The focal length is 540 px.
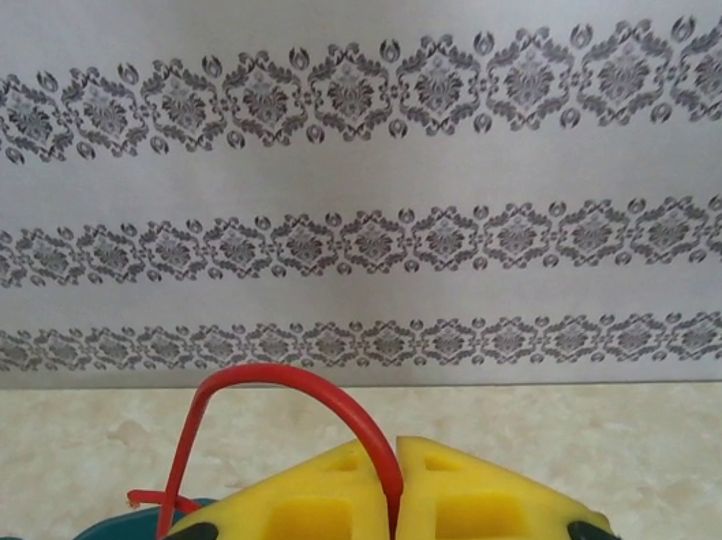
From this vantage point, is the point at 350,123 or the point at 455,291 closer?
the point at 350,123

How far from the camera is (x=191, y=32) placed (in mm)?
343

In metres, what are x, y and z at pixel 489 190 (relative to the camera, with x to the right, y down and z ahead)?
(0.098, -0.061, 0.406)

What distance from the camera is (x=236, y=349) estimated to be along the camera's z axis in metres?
0.570

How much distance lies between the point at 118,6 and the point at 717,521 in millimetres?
603

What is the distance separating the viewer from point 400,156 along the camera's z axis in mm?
392

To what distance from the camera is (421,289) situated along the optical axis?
486mm

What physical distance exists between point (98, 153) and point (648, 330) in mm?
502

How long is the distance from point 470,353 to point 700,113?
29.7cm

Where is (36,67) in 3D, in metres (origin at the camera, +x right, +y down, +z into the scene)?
(-0.221, -0.138, 0.370)

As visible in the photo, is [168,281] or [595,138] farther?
[168,281]

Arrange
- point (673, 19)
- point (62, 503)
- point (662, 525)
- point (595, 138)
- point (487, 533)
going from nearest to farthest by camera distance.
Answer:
1. point (487, 533)
2. point (673, 19)
3. point (595, 138)
4. point (662, 525)
5. point (62, 503)

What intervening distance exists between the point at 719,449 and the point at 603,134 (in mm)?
334

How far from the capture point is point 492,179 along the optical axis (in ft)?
1.309

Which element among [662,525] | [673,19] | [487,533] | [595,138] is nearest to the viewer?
[487,533]

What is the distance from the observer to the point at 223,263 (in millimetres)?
486

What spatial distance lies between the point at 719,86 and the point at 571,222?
13.6 cm

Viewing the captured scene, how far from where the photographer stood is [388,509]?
0.068 meters

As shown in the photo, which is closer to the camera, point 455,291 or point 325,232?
point 325,232

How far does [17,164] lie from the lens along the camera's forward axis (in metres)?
0.428

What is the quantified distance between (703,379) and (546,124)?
1.172 feet

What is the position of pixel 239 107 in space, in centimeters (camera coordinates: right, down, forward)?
(-8.5, -11.4, 37.8)

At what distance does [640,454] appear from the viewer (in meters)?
0.493
